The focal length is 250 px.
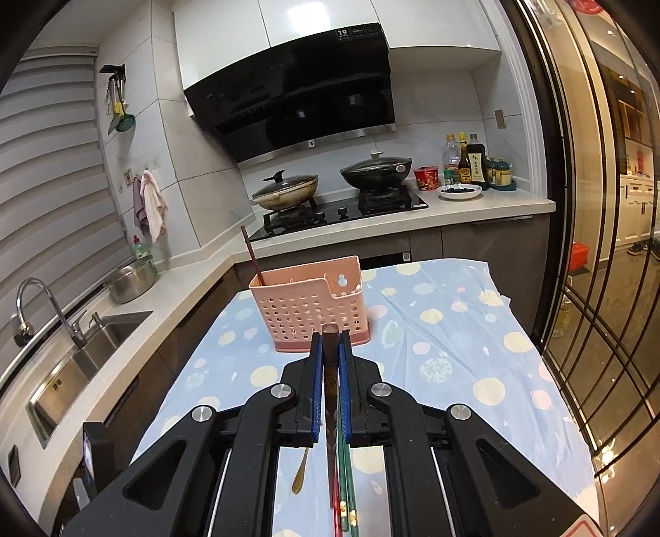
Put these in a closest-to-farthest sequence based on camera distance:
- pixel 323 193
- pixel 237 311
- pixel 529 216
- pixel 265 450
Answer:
pixel 265 450
pixel 237 311
pixel 529 216
pixel 323 193

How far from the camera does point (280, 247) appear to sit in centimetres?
91.7

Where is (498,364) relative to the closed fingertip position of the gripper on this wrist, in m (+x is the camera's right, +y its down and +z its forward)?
(0.255, 0.097, 0.188)

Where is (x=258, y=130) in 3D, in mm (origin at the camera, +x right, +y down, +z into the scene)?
(-375, -748, 1110)

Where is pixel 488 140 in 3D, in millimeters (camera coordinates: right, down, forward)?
(873, -766, 1081)

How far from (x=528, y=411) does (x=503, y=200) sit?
85.2 centimetres

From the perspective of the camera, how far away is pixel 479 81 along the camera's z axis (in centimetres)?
88.7

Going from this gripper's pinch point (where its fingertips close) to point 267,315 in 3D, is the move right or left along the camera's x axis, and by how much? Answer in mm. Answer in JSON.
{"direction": "left", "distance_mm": 114}

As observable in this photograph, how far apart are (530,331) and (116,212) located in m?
2.19

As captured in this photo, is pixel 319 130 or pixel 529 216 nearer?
pixel 529 216

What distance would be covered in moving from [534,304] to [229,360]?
1249 mm

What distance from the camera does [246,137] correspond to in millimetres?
1137

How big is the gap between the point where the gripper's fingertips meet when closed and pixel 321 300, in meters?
0.28

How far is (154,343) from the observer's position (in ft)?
1.73

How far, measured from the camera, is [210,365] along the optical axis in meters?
0.47

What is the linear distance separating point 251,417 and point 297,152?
1.43 metres

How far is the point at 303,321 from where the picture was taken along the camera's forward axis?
0.43m

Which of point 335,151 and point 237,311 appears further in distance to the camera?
point 335,151

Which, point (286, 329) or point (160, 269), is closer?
point (286, 329)

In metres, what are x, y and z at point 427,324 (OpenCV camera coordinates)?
(0.176, 0.085, 0.445)

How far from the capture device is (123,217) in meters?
0.94

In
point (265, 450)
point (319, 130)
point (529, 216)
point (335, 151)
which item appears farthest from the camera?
point (335, 151)

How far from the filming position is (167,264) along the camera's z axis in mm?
1022

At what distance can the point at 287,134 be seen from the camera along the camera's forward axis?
1.15m

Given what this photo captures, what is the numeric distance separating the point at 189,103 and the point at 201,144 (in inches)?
8.89

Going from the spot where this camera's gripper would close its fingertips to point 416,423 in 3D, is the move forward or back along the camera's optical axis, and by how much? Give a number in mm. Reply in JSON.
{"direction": "back", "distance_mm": 67}

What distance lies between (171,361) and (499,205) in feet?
3.87
